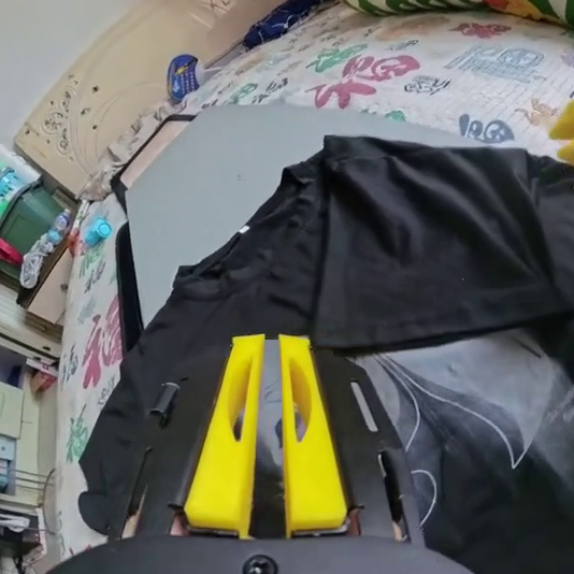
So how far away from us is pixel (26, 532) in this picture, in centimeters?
Around 123.0 cm.

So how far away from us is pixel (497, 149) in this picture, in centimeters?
Around 31.1 cm.

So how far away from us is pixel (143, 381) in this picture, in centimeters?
Around 46.1 cm.

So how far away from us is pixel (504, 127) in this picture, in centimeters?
Around 36.9 cm.

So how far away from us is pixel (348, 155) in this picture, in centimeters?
Around 43.4 cm.

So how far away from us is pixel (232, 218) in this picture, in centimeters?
Around 58.1 cm.

